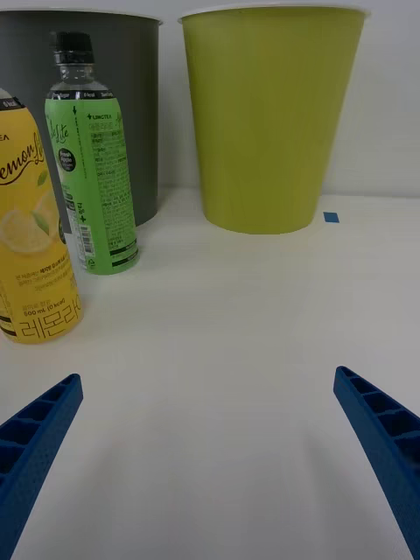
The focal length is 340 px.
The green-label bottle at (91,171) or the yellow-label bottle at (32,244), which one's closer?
The yellow-label bottle.

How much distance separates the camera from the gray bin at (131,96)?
~37.5 centimeters.

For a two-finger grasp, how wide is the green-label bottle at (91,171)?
~6.2 centimeters.

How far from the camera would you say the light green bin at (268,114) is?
~35.2 centimeters.

